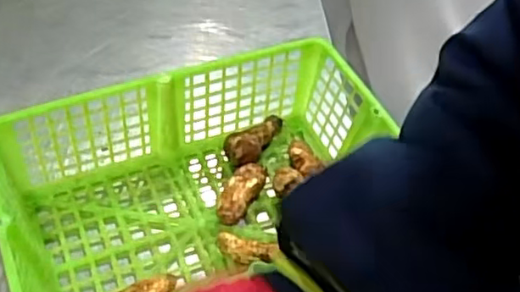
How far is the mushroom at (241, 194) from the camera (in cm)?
58.4
